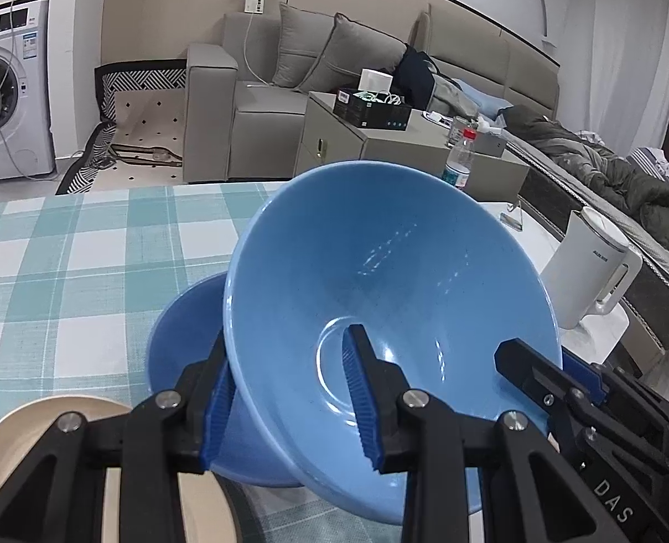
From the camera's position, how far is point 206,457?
6.7cm

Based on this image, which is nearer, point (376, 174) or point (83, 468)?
point (83, 468)

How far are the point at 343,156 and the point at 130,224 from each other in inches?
23.88

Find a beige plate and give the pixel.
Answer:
(9, 449)

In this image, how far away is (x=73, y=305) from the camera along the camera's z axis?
0.930ft

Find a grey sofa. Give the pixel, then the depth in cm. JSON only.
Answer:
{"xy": [253, 111], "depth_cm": 117.2}

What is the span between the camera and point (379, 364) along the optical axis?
101 millimetres

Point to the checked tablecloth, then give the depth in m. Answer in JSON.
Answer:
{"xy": [37, 266], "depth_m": 0.296}

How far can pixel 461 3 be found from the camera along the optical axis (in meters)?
1.762

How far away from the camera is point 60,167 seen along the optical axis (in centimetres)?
112.9

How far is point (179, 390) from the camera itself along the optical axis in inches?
3.21

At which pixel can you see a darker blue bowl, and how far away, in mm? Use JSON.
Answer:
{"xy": [186, 338], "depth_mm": 230}

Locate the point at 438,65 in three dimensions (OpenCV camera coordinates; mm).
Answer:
(740, -1349, 1897)

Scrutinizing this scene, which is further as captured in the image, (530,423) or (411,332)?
(411,332)

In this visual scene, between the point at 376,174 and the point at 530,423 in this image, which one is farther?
the point at 376,174

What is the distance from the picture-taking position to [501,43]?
2016mm

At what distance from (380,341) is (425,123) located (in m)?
1.038

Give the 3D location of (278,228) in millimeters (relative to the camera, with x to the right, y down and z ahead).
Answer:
(-25, -19, 150)

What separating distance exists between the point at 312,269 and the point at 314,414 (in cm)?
7.5

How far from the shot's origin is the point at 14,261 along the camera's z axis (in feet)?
0.939

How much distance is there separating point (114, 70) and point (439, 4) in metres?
2.136
